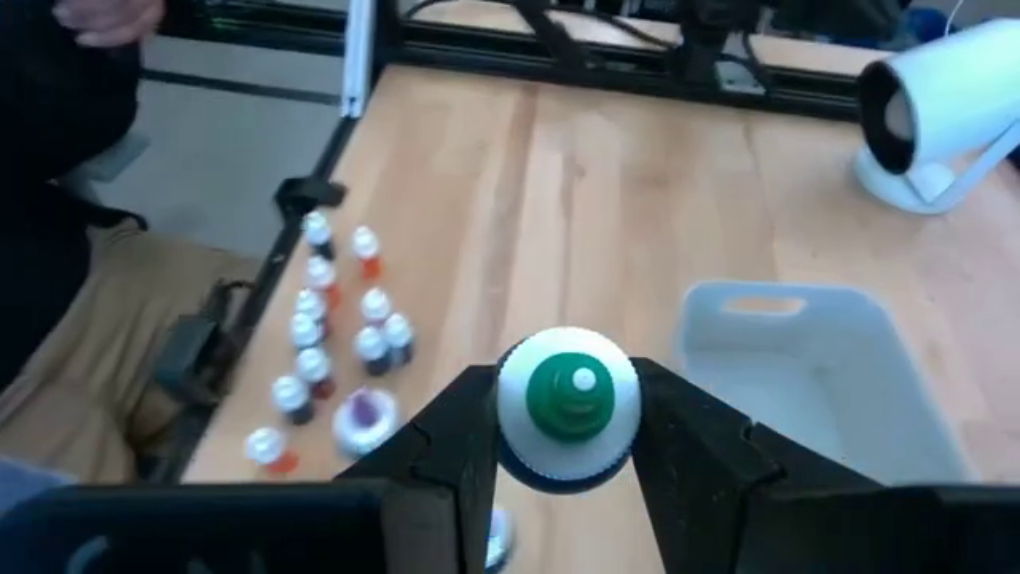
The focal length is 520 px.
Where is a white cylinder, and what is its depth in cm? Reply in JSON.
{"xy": [941, 112], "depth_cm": 43.3}
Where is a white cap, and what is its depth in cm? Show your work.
Location: (534, 455)
Edges: (569, 327), (569, 493)
Apparent span = 493 - 327 = 166 px
Actual span ~ 2.9 cm
Depth = focal length * actual span / apparent span = 520 * 2.9 / 166 = 9.1 cm
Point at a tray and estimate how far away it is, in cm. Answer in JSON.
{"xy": [813, 359], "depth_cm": 38.8}
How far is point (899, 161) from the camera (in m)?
0.486
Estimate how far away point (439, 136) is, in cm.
54.2
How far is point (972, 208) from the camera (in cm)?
53.4
